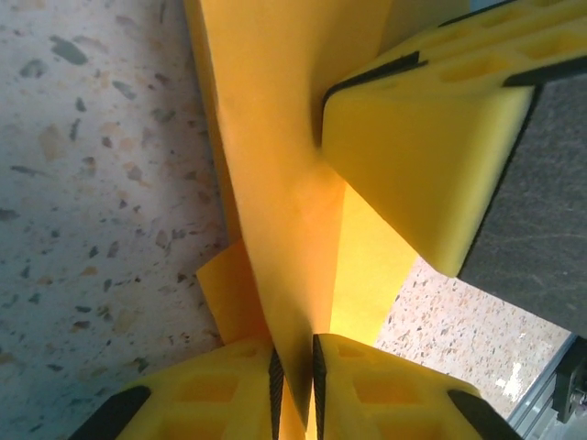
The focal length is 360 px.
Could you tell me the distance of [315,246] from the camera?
93mm

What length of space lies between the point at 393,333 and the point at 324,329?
4.3 cm

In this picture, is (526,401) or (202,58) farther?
(526,401)

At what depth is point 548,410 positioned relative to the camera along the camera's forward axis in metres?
0.302

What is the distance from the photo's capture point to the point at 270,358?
7.4cm

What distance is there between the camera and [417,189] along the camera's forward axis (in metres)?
0.063

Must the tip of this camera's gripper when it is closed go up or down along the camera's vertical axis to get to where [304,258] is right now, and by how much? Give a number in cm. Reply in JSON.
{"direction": "up", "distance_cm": 2.4}

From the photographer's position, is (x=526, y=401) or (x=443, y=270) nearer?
(x=443, y=270)

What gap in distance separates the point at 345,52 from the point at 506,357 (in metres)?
0.212

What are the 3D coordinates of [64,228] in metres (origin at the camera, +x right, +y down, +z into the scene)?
(-0.040, 0.002, 0.062)

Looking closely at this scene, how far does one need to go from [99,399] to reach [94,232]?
0.035 meters

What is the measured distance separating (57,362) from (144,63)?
0.188 ft

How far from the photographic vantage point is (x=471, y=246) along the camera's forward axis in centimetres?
6.2

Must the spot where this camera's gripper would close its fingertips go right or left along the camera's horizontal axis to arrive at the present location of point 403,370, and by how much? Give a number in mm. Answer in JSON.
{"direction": "right", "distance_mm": 20}

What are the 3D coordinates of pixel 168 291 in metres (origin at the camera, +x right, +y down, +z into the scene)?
(-0.027, 0.015, 0.076)

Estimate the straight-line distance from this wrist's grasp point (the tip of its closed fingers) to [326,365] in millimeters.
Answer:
22

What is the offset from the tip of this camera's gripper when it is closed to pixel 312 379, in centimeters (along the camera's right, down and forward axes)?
(0.4, 0.9, 0.3)

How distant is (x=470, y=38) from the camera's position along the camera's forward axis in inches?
2.82

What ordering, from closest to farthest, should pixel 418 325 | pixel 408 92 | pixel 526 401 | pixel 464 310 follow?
pixel 408 92
pixel 418 325
pixel 464 310
pixel 526 401

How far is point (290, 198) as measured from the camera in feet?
0.275

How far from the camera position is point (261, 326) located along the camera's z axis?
3.50 inches

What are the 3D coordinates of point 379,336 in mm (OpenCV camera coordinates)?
(31, 42, 127)

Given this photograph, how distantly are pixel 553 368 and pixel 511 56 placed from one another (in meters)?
0.325

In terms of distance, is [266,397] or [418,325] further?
[418,325]

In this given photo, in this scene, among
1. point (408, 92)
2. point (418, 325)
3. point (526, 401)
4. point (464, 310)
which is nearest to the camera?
point (408, 92)

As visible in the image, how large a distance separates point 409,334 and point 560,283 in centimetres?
8.5

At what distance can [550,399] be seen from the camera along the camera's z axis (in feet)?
0.992
